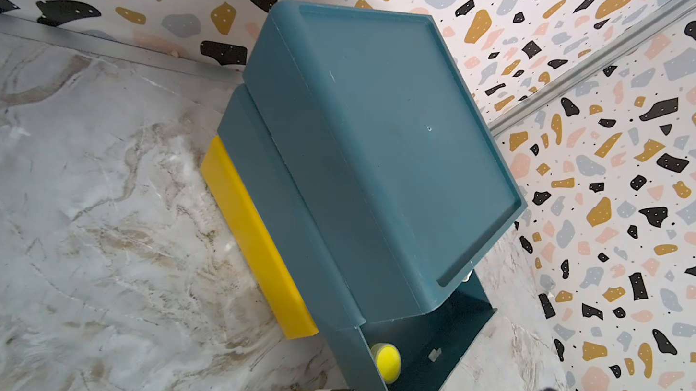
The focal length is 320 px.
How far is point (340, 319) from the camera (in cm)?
25.8
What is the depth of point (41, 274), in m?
0.259
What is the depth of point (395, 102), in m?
0.237
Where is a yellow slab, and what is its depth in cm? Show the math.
Pixel: (255, 234)
Edge pixels: (208, 151), (304, 337)
Span in pixels = √((304 - 208)² + (337 - 151)²) = 209 px
True span ≈ 19.3 cm
Distance from the camera = focal length · true span / span in pixels = 320 · 19.3 / 209 = 29.6 cm
